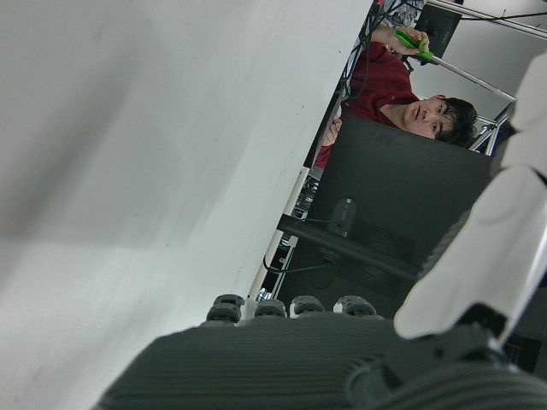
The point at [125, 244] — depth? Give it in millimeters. Depth: 203 mm.
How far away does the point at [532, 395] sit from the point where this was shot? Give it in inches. It's roughly 3 in from the lens.
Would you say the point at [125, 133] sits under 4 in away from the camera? no
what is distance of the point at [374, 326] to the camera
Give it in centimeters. 10 cm.
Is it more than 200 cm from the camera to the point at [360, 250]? no
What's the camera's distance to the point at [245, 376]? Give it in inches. Depth: 3 in.
